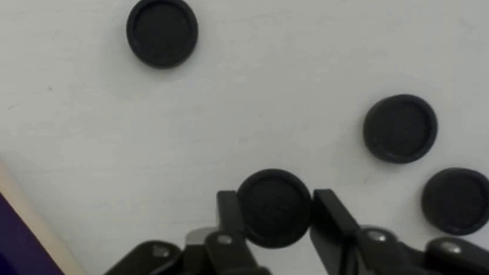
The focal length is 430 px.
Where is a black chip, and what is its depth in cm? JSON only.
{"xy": [161, 25], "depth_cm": 18.7}
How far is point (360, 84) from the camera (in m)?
0.194
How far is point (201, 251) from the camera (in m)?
0.130
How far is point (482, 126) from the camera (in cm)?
19.6
